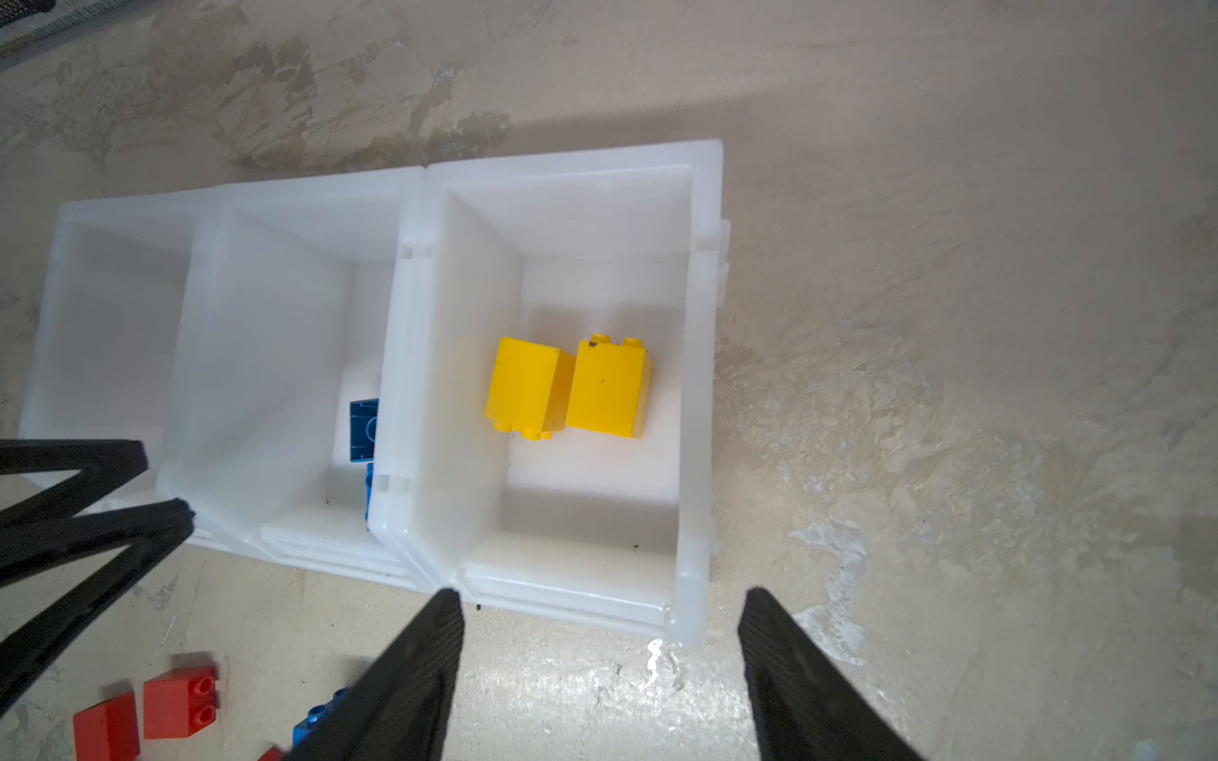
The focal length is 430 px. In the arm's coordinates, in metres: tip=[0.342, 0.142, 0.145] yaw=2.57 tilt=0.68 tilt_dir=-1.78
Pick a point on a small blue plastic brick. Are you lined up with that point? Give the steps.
Small blue plastic brick: pixel (361, 408)
Spot straight below the gripper: (666, 522)
Gap right in the image ≈ -0.167 m
Gap up in the image ≈ 0.056 m
Image right, in the arm's axes = (cos(yaw), sin(yaw)) = (cos(2.57), sin(2.57)) = (-0.841, 0.541)
Image up, in the arm's axes = (-sin(yaw), cos(yaw)) = (-0.541, -0.841)
Move = gap right × image right + gap up × image up = -0.167 × (-0.841, 0.541) + 0.056 × (-0.541, -0.841) = (0.110, -0.137) m
Target = tip + move = (0.342, 0.142) + (0.110, -0.137) = (0.452, 0.005) m
Distance to move = √(0.110² + (-0.137)²) = 0.176 m
Lined up (within 0.02 m)? 0.176 ≥ 0.02, so no
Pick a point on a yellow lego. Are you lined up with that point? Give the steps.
Yellow lego: pixel (611, 384)
Spot straight below the gripper: (666, 522)
Gap right in the image ≈ -0.019 m
Gap up in the image ≈ 0.061 m
Image right, in the arm's axes = (cos(yaw), sin(yaw)) = (cos(2.57), sin(2.57)) = (-0.841, 0.541)
Image up, in the arm's axes = (-sin(yaw), cos(yaw)) = (-0.541, -0.841)
Move = gap right × image right + gap up × image up = -0.019 × (-0.841, 0.541) + 0.061 × (-0.541, -0.841) = (-0.017, -0.062) m
Target = tip + move = (0.342, 0.142) + (-0.017, -0.062) = (0.325, 0.080) m
Distance to move = √((-0.017)² + (-0.062)²) = 0.064 m
Lined up (within 0.02 m)? 0.064 ≥ 0.02, so no
